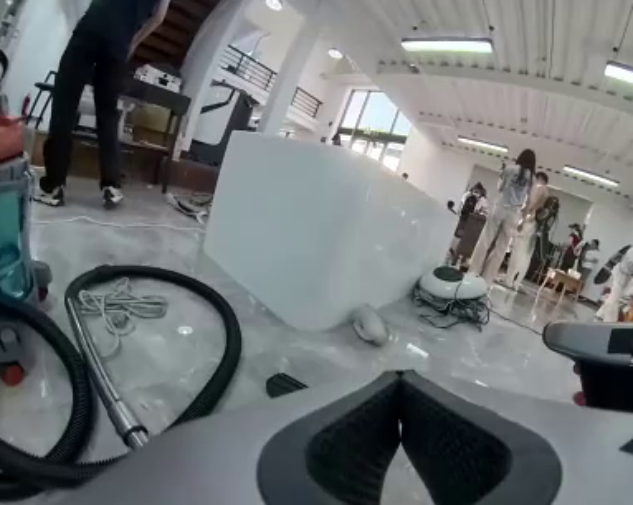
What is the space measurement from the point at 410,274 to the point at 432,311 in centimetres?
22.8

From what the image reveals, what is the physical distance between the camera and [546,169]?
405.5 centimetres

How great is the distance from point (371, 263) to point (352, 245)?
160 mm

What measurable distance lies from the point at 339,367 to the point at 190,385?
364 millimetres

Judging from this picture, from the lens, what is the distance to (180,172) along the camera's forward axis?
264.8 centimetres

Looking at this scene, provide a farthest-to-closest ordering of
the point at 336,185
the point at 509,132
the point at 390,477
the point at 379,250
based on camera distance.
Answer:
the point at 509,132
the point at 379,250
the point at 336,185
the point at 390,477

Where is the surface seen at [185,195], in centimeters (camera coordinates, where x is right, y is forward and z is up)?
(-102.4, 194.3, 42.8)

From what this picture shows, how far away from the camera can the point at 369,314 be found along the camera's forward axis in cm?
81.2

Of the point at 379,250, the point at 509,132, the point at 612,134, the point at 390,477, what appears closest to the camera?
the point at 390,477

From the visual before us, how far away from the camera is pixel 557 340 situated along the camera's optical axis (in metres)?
0.129

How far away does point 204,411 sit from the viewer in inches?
16.55

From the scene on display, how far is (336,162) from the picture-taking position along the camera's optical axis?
0.686 metres

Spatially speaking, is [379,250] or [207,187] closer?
[379,250]

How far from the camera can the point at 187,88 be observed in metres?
2.861

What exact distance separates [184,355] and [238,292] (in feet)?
1.238

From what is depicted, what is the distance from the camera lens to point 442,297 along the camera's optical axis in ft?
3.923

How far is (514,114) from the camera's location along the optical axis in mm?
3088

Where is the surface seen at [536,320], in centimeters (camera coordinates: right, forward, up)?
(163.8, 139.3, -55.6)

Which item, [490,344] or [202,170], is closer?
[490,344]

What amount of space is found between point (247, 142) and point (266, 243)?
429 millimetres

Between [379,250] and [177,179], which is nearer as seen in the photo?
[379,250]

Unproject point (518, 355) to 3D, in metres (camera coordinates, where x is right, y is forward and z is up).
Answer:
(0.883, 0.845, -0.493)

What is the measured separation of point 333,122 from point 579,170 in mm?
6283
